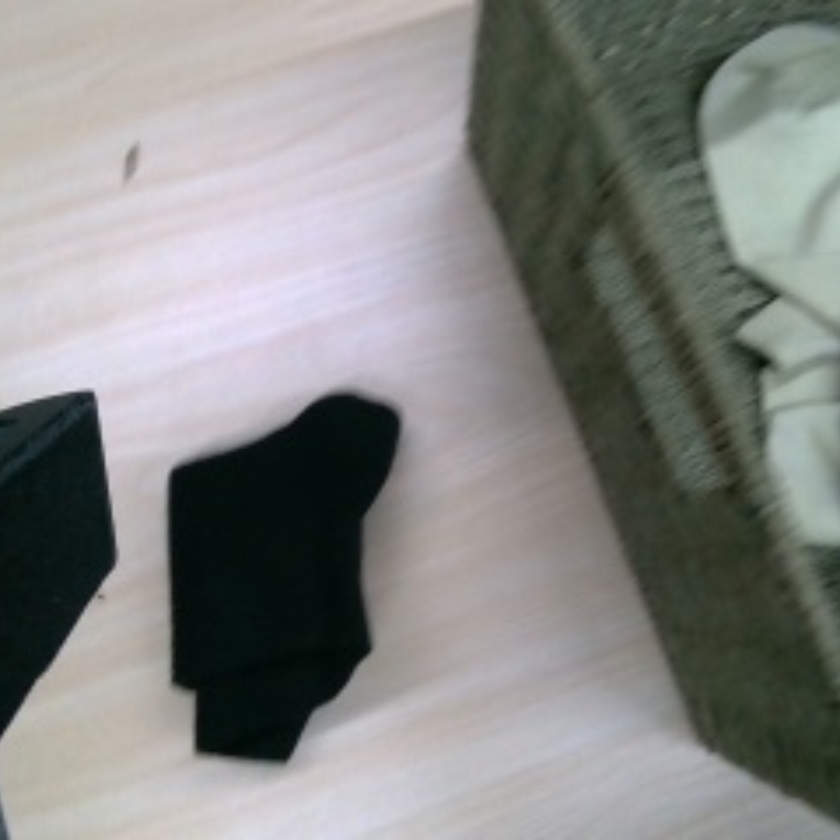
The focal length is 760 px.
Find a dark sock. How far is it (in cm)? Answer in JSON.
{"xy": [271, 502], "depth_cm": 27.5}
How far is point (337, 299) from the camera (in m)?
0.305
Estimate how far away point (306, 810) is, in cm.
26.9
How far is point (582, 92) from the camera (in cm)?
19.4
